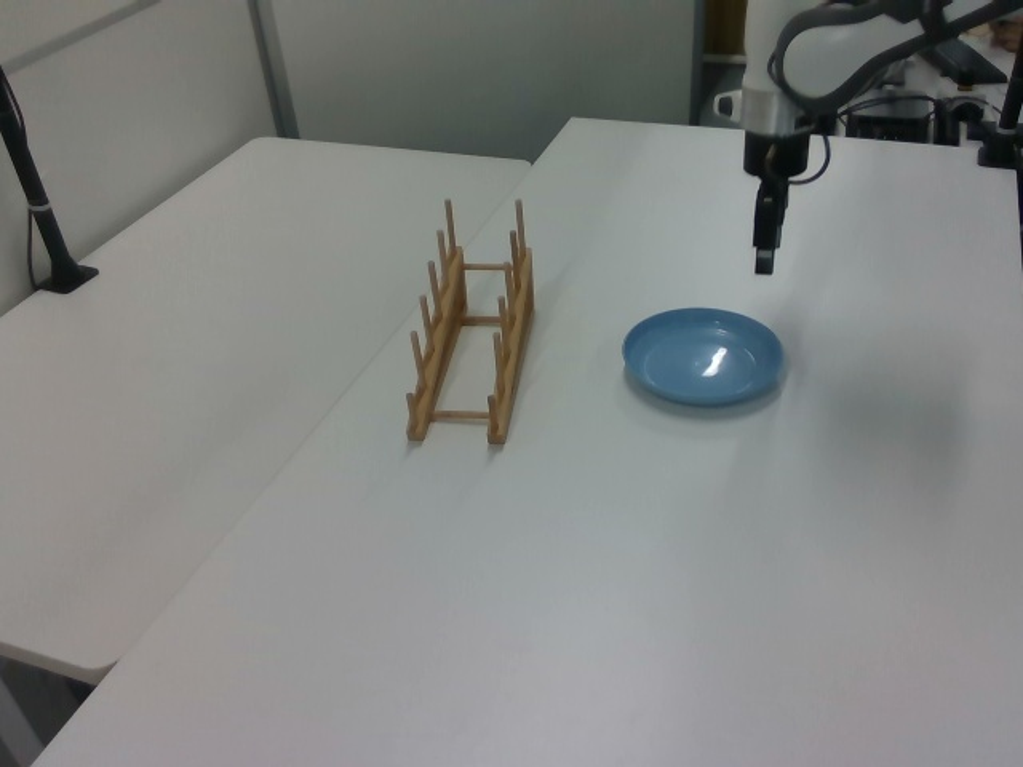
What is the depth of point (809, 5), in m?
1.044
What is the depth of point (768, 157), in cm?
113.7
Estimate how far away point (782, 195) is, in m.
1.172
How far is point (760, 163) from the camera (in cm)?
114.6
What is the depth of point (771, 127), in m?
1.112
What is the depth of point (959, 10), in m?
0.886
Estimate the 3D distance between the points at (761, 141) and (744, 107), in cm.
4.4
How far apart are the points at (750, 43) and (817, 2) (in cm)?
8.1
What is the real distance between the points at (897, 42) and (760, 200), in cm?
25.2
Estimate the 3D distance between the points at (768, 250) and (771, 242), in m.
0.023
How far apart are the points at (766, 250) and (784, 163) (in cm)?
10.4
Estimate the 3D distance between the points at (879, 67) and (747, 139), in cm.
22.3
